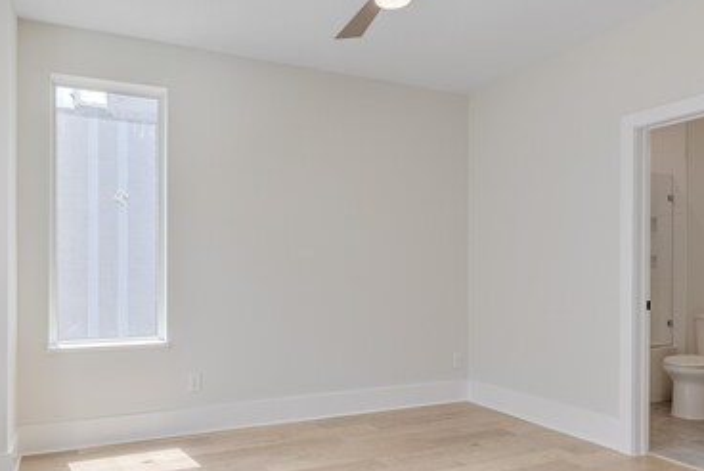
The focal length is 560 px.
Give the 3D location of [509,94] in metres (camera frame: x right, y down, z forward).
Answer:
(1.25, -1.11, 4.69)

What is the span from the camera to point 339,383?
14.4ft

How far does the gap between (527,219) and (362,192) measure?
1299 millimetres

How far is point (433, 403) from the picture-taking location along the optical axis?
15.6 ft

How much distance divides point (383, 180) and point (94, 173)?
7.28ft

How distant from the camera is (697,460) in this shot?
11.4 ft

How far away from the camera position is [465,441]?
12.4ft

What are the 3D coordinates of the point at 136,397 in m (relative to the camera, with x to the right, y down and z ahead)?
(-1.45, 1.09, 3.61)

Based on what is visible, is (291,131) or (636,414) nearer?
(636,414)

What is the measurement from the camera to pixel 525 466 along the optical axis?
130 inches

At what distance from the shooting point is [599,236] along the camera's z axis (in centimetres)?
388

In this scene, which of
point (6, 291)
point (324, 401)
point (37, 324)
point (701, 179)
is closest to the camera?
point (6, 291)

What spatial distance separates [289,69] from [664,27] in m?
2.45

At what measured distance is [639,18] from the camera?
367cm

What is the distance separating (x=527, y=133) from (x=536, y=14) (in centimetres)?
113

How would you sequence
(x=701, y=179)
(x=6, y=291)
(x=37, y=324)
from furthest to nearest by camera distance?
1. (x=701, y=179)
2. (x=37, y=324)
3. (x=6, y=291)

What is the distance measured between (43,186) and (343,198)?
2.15 m

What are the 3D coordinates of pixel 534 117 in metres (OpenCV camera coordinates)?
(1.38, -0.88, 4.45)

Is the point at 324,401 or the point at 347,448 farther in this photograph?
the point at 324,401

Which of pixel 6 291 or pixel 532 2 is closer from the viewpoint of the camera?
pixel 6 291

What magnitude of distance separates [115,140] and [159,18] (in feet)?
2.81

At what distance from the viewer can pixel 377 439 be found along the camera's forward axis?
3.77 metres

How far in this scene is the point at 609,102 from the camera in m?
3.85
